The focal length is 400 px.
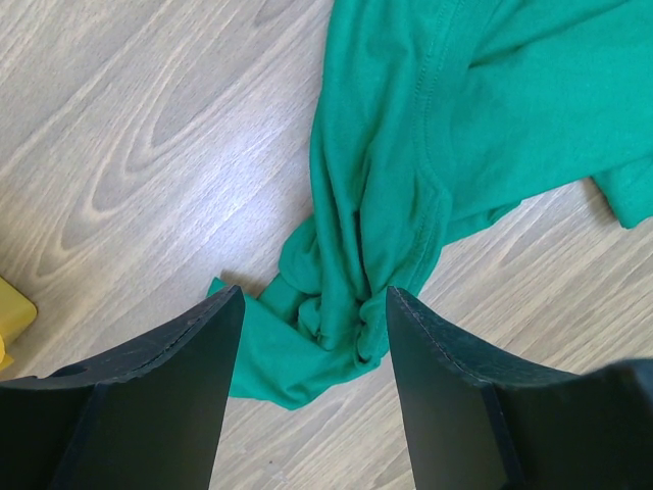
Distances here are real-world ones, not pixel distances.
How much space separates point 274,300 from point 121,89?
0.158m

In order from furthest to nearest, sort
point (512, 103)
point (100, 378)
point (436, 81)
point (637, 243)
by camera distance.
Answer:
point (637, 243), point (512, 103), point (436, 81), point (100, 378)

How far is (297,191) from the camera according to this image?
25.4 cm

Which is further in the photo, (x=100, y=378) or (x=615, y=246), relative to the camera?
(x=615, y=246)

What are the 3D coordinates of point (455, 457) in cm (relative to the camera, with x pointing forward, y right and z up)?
(7.1, 2.3, -3.7)

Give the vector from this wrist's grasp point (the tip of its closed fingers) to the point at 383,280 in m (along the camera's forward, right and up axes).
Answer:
(0.064, 0.035, 0.001)

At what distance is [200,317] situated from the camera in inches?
4.31

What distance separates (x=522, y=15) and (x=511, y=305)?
178 millimetres

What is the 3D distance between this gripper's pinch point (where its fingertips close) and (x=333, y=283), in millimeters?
73

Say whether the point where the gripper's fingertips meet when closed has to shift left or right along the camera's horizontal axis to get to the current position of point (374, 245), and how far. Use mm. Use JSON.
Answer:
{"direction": "right", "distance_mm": 30}

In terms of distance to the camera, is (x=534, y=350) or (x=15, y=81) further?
(x=534, y=350)

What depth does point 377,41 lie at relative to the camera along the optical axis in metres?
0.207

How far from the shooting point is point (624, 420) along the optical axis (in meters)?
0.035

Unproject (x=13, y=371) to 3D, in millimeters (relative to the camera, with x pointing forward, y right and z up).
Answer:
(281, -224, -85)

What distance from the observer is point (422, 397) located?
9.2cm

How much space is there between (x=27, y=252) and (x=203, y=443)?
23.4 centimetres

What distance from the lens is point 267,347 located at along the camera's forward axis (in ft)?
0.790

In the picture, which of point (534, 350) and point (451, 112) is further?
point (534, 350)

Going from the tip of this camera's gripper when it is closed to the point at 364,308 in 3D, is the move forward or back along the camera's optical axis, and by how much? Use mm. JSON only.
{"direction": "forward", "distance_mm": 74}

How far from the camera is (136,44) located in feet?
0.763

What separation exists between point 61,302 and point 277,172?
0.567 feet

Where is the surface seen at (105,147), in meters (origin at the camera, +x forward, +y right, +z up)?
(0.246, -0.139, 0.064)

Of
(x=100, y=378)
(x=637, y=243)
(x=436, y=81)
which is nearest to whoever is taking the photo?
(x=100, y=378)

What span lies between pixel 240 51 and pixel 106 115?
0.298 ft

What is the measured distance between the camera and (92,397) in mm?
56

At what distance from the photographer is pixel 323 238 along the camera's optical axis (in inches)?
8.81

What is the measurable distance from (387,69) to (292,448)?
0.265 m
